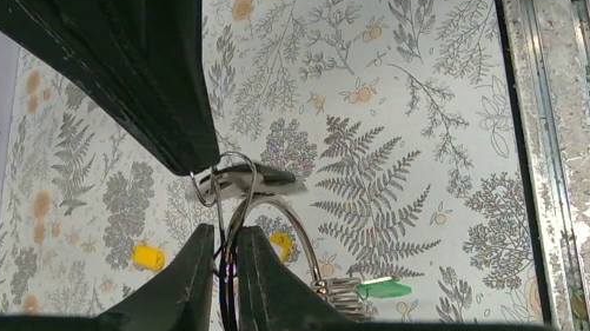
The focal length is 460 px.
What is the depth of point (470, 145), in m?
0.342
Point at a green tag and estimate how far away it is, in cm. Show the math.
Position in the image: (390, 289)
Edges: (358, 294), (407, 286)
Apparent size = √((407 − 358)² + (294 − 286)²) = 50 px
Real size ≈ 4.0 cm
Distance from the camera = focal length × real size ÷ apparent size = 460 × 4.0 ÷ 50 = 36.8 cm
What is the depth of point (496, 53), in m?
0.344
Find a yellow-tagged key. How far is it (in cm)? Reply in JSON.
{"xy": [146, 256], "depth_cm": 50.7}
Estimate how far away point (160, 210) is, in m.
0.516
